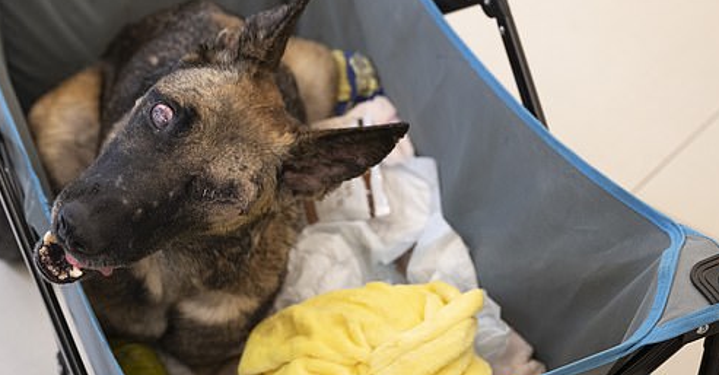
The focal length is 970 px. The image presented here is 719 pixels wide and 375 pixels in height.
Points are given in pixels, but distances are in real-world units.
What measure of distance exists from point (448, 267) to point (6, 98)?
836 mm

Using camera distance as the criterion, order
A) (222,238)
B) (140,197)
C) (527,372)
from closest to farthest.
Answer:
(140,197), (222,238), (527,372)

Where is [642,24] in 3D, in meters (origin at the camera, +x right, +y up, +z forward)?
(0.78, 0.45, 2.68)

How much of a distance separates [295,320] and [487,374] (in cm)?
33

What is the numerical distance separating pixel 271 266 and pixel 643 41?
1419 mm

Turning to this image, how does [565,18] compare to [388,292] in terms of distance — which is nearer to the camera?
[388,292]

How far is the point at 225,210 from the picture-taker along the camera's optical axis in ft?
4.31

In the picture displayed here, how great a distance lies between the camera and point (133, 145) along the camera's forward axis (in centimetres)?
126

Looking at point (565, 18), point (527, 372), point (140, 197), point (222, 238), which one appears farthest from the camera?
point (565, 18)

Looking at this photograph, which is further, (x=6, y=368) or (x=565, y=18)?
(x=565, y=18)

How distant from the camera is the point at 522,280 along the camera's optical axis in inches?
67.9

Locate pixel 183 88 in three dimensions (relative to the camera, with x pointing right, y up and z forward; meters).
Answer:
(-0.24, 0.14, 1.33)

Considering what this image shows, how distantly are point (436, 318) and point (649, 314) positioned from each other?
43cm

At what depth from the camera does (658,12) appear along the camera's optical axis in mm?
2711

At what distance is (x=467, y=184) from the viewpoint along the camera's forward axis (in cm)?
182

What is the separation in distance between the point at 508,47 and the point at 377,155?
0.50 m

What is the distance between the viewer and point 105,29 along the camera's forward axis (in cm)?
208

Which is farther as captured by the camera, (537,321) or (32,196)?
(537,321)

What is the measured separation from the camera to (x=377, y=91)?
2097 millimetres

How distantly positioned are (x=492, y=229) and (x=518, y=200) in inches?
4.9

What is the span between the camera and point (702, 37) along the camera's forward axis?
2.65 m

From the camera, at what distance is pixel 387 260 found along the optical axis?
1.92 metres

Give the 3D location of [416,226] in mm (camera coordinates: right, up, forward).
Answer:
(113, -78, 1938)
